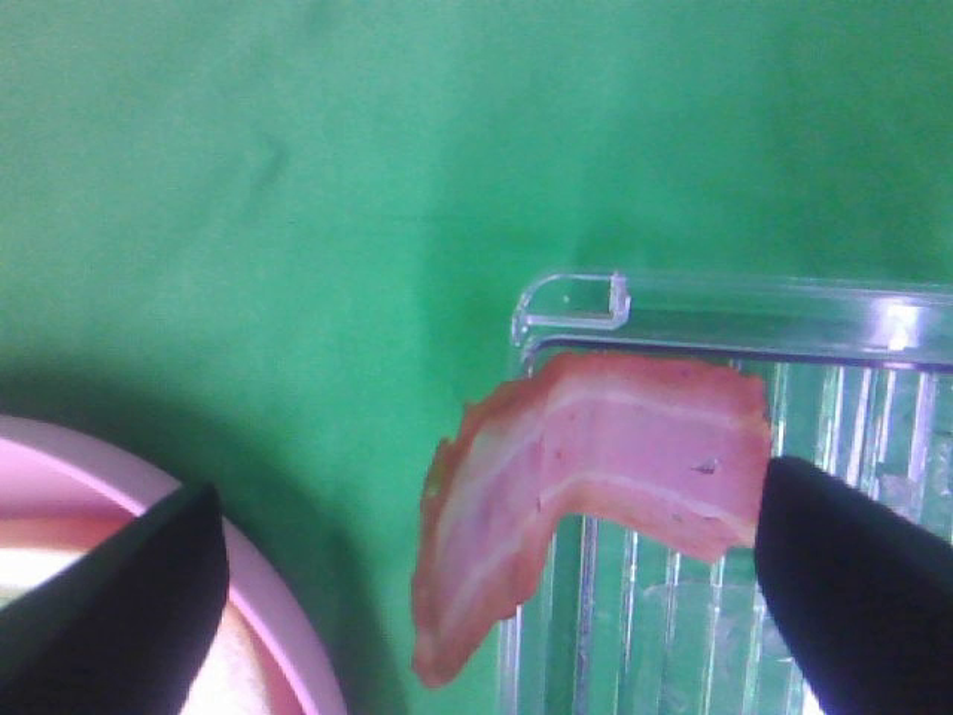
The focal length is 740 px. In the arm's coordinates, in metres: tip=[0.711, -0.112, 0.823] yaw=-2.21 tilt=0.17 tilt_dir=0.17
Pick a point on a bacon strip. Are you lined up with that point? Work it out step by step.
Bacon strip: at (652, 446)
Where the gripper would land: (477, 524)
Gap right in the picture ≈ 0.037 m
Gap up in the picture ≈ -0.013 m, after correcting for the viewing angle (in raw pixels, the point is above the landing spot)
Picture right, in the arm's axes = (cos(yaw), sin(yaw)) = (cos(-2.21), sin(-2.21)) = (-0.597, -0.803)
Picture up, in the arm's axes = (-sin(yaw), cos(yaw)) = (0.803, -0.597)
Move = gap right · picture right + gap up · picture up = 0.037 · (-0.597, -0.803) + (-0.013) · (0.803, -0.597) = (-0.033, -0.022) m
Target = tip + move = (0.711, -0.112) + (-0.033, -0.022) = (0.678, -0.134) m
Length of the move = √((-0.033)² + (-0.022)²) = 0.040 m
Lined up (within 0.02 m)? 0.040 ≥ 0.02, so no
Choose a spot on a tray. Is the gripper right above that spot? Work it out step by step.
Tray: at (633, 626)
Where the gripper would land: (477, 524)
Gap right in the picture ≈ 0.037 m
Gap up in the picture ≈ -0.071 m
Picture right, in the arm's axes = (cos(yaw), sin(yaw)) = (cos(-2.21), sin(-2.21)) = (-0.597, -0.803)
Picture up, in the arm's axes = (-sin(yaw), cos(yaw)) = (0.803, -0.597)
Move = gap right · picture right + gap up · picture up = 0.037 · (-0.597, -0.803) + (-0.071) · (0.803, -0.597) = (-0.079, 0.013) m
Target = tip + move = (0.711, -0.112) + (-0.079, 0.013) = (0.632, -0.099) m
Length of the move = √((-0.079)² + 0.013²) = 0.080 m
Lined up (within 0.02 m)? 0.080 ≥ 0.02, so no
